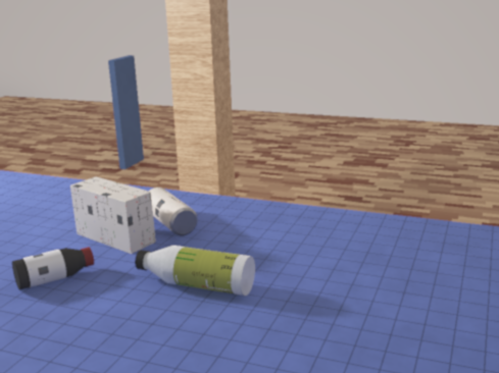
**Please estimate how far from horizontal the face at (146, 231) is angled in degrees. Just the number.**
90

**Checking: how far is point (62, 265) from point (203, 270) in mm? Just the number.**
223

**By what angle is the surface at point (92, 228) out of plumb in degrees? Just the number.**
0

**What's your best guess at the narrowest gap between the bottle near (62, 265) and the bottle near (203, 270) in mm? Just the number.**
76

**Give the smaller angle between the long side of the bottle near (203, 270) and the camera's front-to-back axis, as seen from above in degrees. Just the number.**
69

